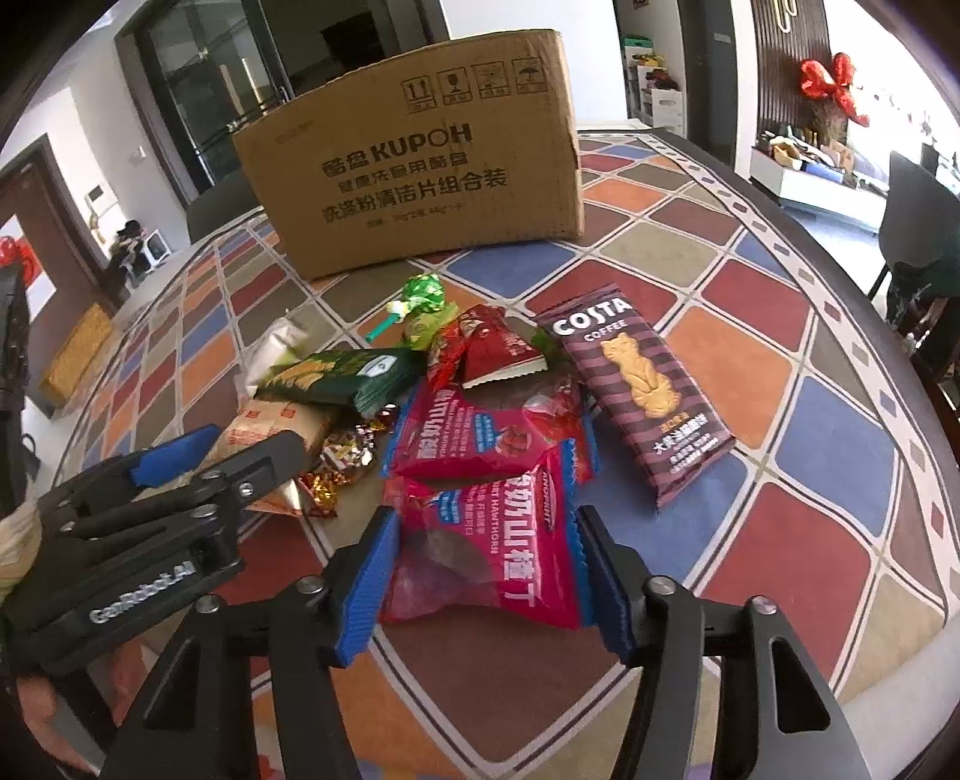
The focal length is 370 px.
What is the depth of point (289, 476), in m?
0.129
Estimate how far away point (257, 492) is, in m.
0.110
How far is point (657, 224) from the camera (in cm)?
23.7
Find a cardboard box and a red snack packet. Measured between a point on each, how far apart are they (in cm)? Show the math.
Cardboard box: at (448, 144), depth ~ 18.2 cm
Red snack packet: at (444, 437), depth ~ 14.1 cm
Gap in the image plane ~ 17.3 cm
Depth gap = 18.2 - 14.1 = 4.1 cm
Total distance = sqrt(gap in the image plane**2 + depth gap**2) = sqrt(17.3**2 + 4.1**2) = 17.8 cm
